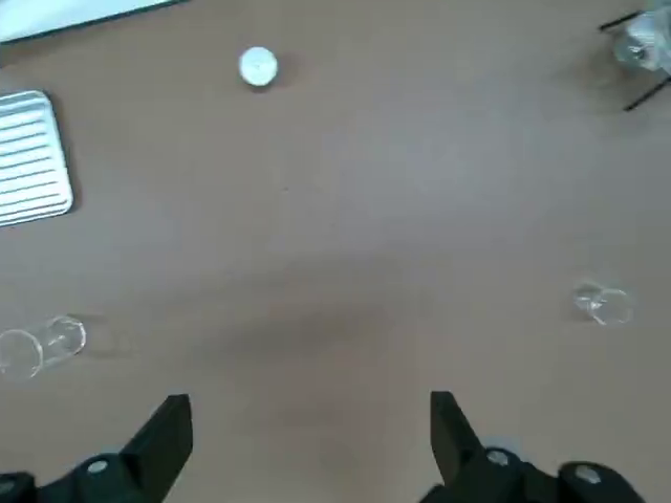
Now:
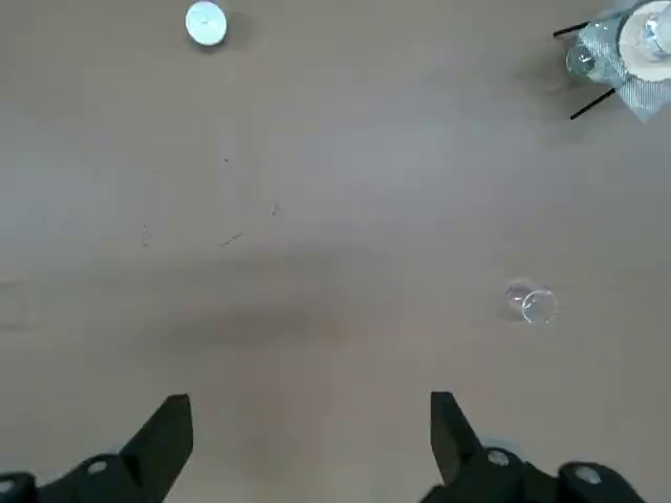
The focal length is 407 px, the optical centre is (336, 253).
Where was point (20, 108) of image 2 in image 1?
[106, 161]
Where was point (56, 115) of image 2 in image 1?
[134, 164]
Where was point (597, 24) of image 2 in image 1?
[644, 14]
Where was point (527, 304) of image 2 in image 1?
[597, 304]
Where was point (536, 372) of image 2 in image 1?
[614, 374]
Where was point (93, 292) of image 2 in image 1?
[175, 320]
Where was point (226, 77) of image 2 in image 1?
[280, 112]
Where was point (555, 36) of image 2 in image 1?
[602, 29]
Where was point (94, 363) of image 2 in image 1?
[179, 384]
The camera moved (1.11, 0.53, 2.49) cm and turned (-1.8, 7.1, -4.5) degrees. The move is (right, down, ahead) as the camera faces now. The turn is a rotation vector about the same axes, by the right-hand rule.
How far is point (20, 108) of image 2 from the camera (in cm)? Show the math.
Match in image 1: (106, 161)
Lens distortion: small
Without the rotation = (106, 161) rotated by (1.8, -7.1, 4.5) degrees = (41, 118)
Shift in x = 41 - 20 = 21 px
Pixels from centre = 41 - 336 = -295 px
Depth = (focal length * move right - pixels from centre * move ahead) / shift = (407 * 1.11 - (-295) * 2.49) / 21 = (451.77 - (-734.55)) / 21 = 1186.32 / 21 = 56.5 cm
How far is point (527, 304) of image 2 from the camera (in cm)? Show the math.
Match in image 1: (597, 304)
Lens distortion: small
Without the rotation = (597, 304) rotated by (1.8, -7.1, 4.5) degrees = (526, 305)
Shift in x = 526 - 527 = -1 px, too small to triangulate
Estimated depth ≈ 60.8 cm
